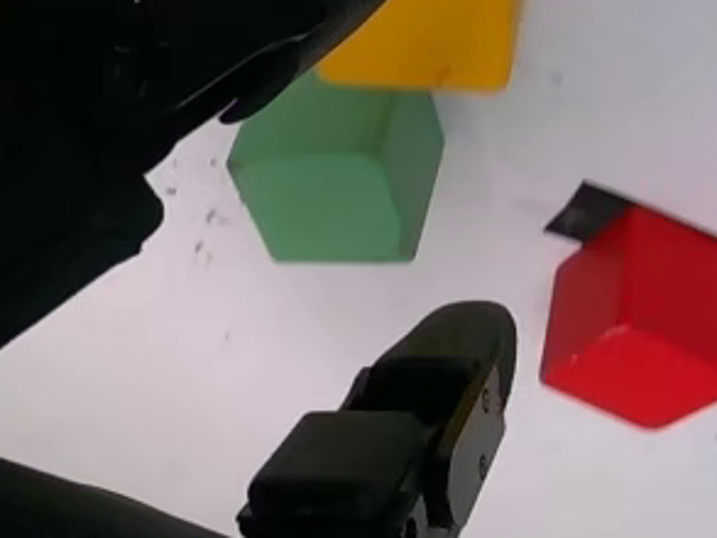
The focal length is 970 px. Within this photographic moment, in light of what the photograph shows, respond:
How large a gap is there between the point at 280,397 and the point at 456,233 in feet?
0.549

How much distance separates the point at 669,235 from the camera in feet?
1.046

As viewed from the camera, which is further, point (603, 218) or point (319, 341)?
point (319, 341)

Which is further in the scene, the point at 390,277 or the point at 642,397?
the point at 390,277

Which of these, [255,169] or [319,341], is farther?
[319,341]

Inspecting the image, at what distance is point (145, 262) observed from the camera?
41.5 centimetres

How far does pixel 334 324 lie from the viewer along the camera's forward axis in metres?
0.419

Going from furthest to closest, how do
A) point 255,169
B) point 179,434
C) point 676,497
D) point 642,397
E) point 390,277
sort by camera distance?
point 179,434, point 676,497, point 390,277, point 642,397, point 255,169

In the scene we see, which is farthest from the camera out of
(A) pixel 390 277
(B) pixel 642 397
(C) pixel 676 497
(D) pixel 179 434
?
(D) pixel 179 434

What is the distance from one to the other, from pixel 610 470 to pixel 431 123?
23.3 centimetres

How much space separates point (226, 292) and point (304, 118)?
16.3 cm

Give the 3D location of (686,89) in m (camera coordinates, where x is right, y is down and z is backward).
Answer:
(0.090, -0.050, -0.282)

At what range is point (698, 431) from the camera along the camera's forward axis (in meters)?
0.418

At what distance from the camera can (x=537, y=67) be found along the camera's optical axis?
0.288 m

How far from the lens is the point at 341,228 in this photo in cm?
28.4

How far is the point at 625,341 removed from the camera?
298mm

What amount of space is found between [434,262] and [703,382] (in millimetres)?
108

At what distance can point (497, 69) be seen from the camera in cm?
22.9

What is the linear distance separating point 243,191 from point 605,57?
4.24 inches

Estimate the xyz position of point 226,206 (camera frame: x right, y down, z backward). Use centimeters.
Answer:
(-5.2, -2.4, -37.2)

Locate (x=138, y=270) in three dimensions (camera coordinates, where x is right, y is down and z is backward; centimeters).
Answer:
(-9.8, 0.1, -42.0)

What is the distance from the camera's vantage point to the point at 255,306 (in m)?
0.422

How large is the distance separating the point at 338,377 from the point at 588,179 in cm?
17.8
